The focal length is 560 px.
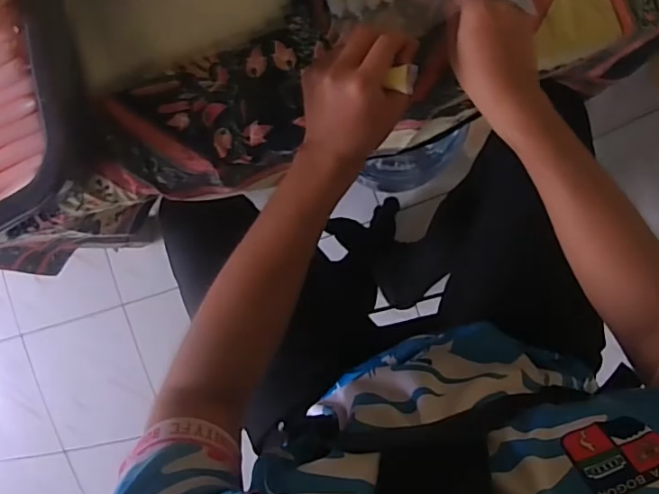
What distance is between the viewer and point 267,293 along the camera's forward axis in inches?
17.45

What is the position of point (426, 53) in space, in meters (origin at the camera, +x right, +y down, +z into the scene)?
(0.089, -0.174, 0.477)

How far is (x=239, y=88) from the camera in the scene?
1.592 feet

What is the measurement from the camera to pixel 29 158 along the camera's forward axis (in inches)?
15.56

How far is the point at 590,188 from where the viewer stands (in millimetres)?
402

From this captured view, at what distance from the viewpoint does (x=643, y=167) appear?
36.79 inches

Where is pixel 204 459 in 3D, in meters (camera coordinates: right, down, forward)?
(-0.086, 0.151, 0.363)

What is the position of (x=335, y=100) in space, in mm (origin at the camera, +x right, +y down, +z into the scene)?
(4, -112, 415)

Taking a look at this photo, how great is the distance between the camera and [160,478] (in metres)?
0.340

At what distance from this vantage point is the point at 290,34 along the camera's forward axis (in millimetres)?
484

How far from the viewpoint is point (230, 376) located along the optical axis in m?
0.436

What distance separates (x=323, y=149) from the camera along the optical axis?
0.446 metres
